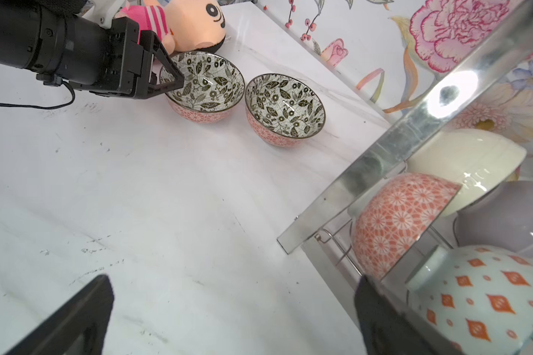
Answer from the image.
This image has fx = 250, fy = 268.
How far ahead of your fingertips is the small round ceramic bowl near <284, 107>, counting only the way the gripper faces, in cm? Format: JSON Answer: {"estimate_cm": 32.1}
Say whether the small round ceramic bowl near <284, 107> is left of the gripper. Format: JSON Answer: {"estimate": false}
